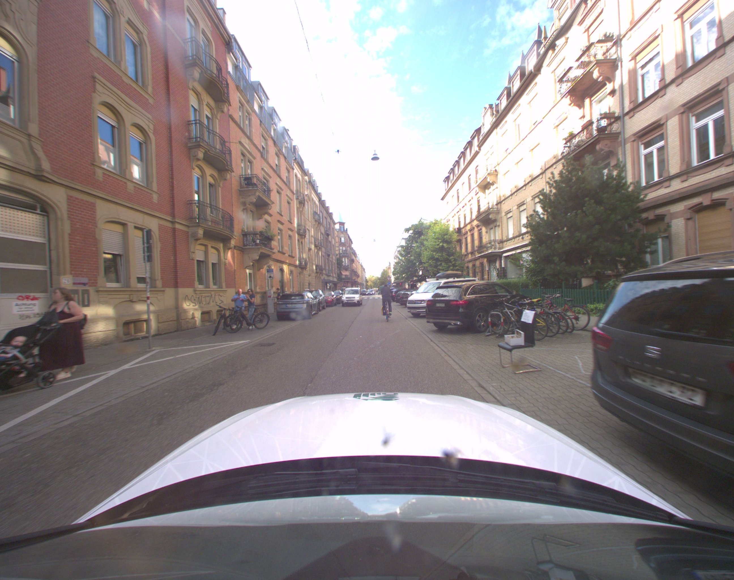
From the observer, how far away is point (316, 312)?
1732cm

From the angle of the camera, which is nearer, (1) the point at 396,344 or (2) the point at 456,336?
(1) the point at 396,344

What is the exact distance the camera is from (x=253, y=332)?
10.4m

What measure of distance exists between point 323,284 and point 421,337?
34436mm

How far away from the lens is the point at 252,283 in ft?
60.5

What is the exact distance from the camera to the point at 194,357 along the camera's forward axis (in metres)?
6.47

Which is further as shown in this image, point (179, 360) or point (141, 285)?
point (141, 285)

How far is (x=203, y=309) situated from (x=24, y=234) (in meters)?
6.04

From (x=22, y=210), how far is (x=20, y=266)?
1.31 meters

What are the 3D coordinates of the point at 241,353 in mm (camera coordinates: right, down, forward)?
(-3280, 1626, 6917)

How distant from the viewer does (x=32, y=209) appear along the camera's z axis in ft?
23.6

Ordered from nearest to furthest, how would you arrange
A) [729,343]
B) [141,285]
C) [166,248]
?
[729,343]
[141,285]
[166,248]

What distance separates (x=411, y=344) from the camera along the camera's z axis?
7.46 metres

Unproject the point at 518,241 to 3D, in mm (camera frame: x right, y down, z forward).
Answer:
(12062, -3825, 22553)

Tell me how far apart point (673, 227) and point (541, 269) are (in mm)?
5073

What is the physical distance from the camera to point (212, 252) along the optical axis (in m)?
13.8

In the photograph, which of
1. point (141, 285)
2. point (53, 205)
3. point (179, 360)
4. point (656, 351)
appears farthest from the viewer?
point (141, 285)

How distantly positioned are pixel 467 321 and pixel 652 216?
10343 mm

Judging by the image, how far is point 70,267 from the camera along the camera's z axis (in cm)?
731

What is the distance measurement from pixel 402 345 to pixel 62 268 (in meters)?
9.09

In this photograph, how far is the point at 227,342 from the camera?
27.5 ft

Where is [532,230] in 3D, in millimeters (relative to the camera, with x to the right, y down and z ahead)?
(7385, -2622, 12643)

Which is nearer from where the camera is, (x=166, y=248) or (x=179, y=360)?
(x=179, y=360)
